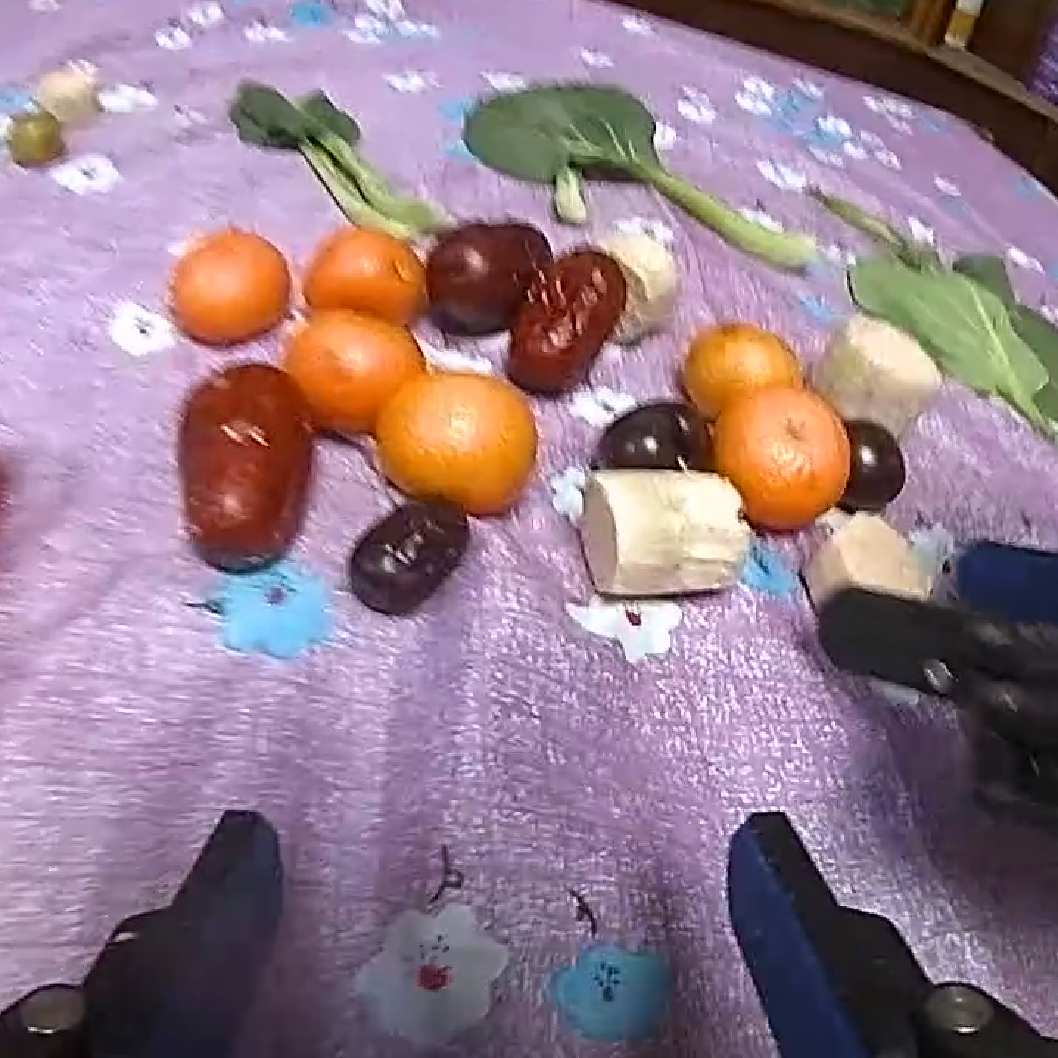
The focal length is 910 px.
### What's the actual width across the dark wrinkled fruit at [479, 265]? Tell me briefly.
Looks like 1.2 inches.

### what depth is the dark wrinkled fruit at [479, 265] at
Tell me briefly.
Somewhere near 9.5 inches.

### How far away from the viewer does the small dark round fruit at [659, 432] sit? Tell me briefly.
8.4 inches, roughly.

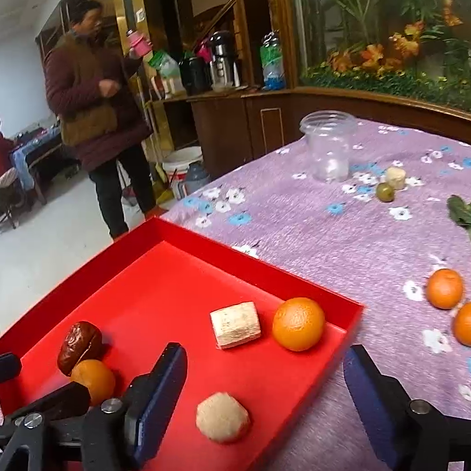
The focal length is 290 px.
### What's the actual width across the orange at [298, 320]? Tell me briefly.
Looks like 1.3 inches.

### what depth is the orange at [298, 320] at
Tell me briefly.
Somewhere near 7.2 inches.

